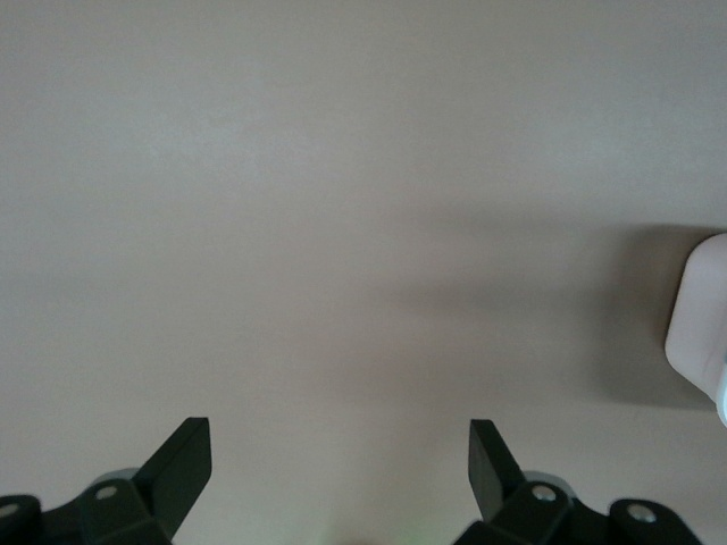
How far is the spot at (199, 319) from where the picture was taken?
That's 59.6cm.
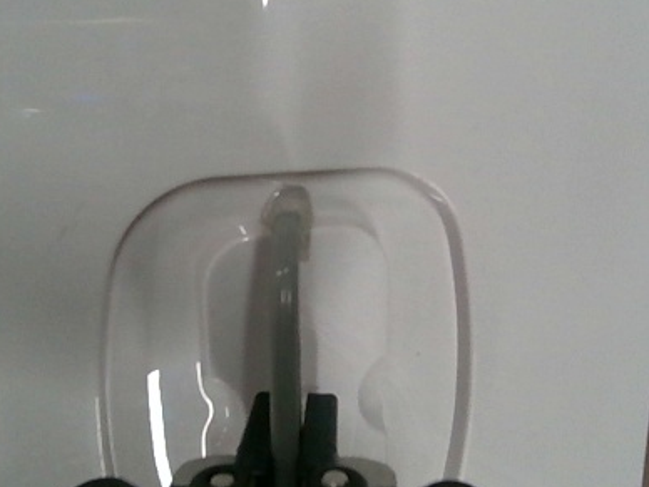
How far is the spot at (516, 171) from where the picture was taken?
That's 17.0cm.
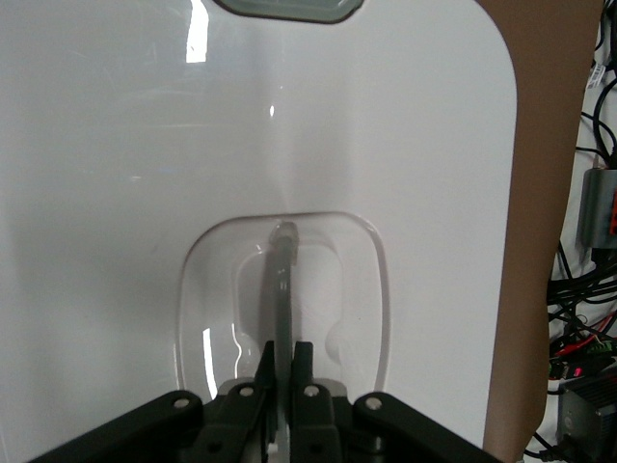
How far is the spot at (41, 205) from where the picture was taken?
That's 12.8cm.
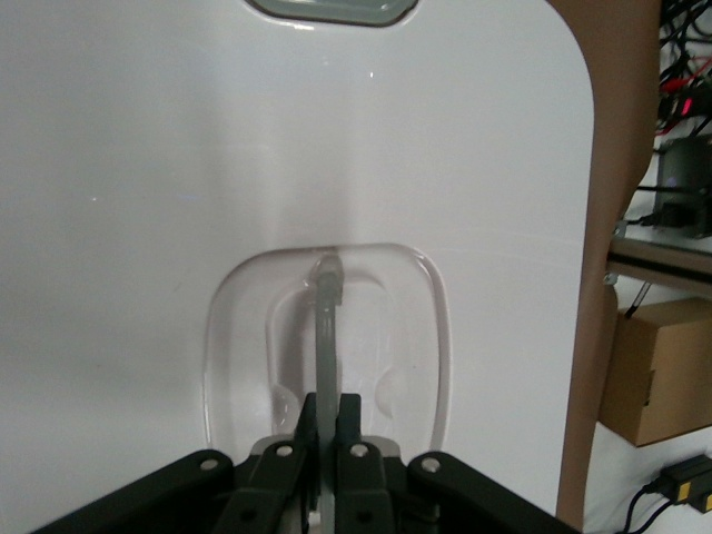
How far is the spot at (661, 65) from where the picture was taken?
That's 49.9cm.
